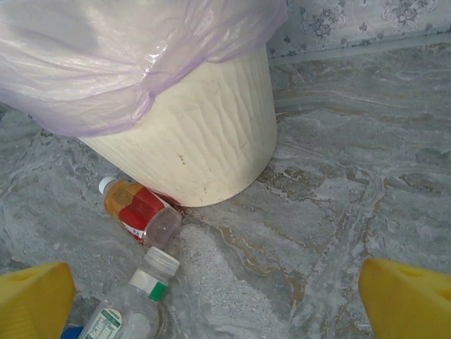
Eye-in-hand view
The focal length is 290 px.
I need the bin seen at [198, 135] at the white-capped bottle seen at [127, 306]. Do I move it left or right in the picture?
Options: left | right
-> left
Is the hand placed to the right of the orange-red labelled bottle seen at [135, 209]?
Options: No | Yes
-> Yes
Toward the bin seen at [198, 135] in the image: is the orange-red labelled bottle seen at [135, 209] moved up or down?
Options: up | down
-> up
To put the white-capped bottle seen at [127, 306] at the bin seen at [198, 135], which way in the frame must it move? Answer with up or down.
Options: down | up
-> up
